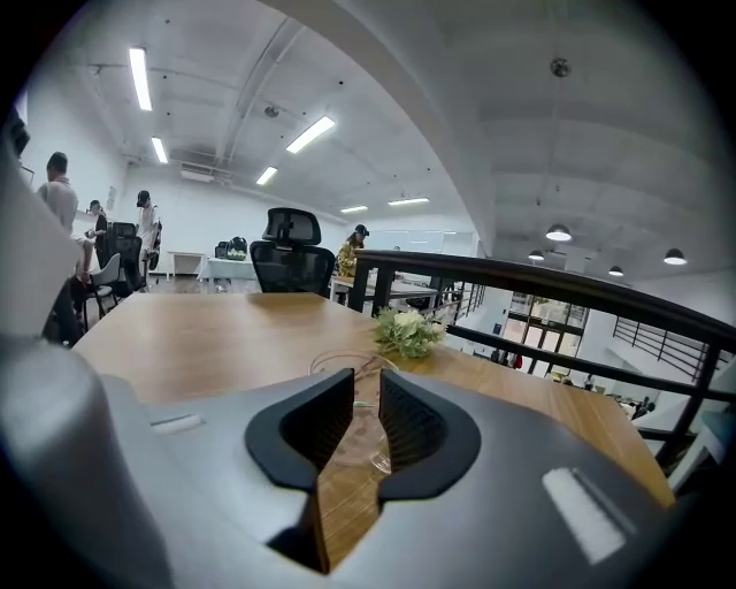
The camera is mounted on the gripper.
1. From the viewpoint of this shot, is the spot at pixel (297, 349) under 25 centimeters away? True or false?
false
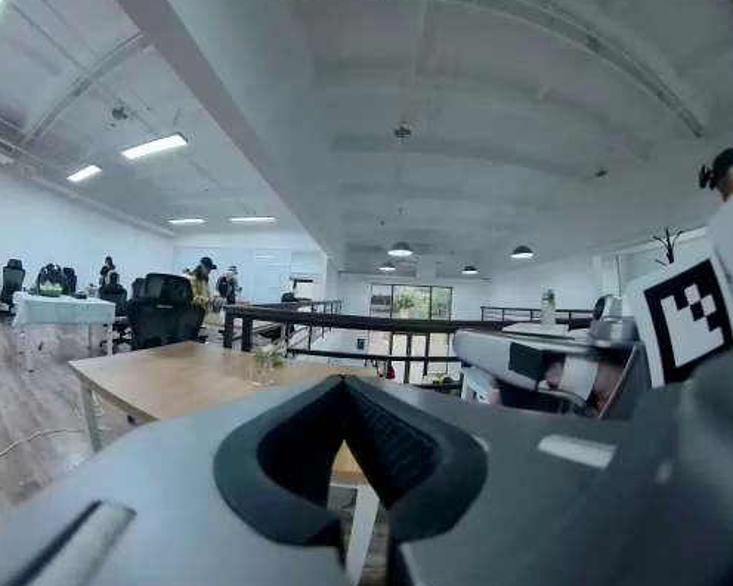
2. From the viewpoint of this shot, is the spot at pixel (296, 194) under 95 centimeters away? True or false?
false
